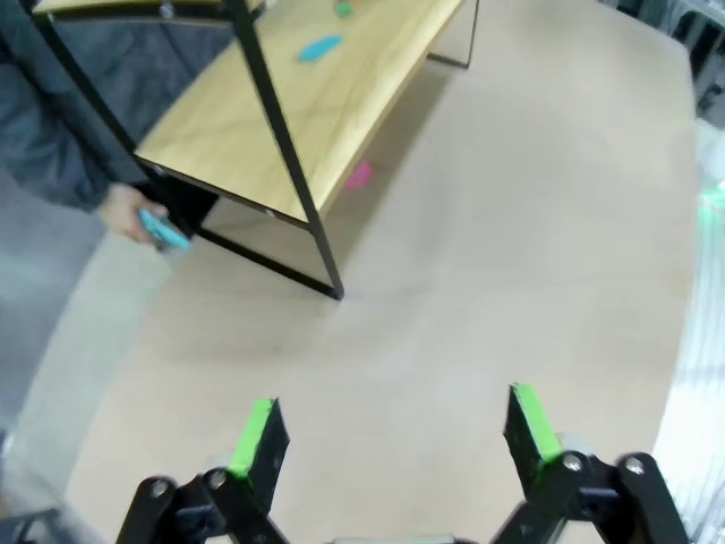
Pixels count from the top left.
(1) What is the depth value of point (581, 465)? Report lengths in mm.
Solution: 88 millimetres
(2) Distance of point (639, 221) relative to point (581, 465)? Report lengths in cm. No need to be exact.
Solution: 48 centimetres
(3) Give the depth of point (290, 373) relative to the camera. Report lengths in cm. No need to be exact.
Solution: 41 centimetres
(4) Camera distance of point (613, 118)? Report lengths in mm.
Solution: 507 millimetres
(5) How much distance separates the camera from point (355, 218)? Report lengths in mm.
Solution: 471 millimetres
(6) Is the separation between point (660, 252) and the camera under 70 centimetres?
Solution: yes
